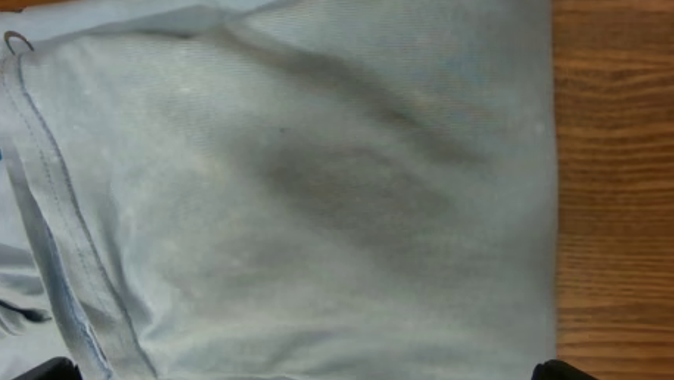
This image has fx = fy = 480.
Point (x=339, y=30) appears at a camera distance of 17.2 cm.
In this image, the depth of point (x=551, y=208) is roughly 18.4 cm.
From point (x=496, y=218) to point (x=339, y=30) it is 9.3 cm.
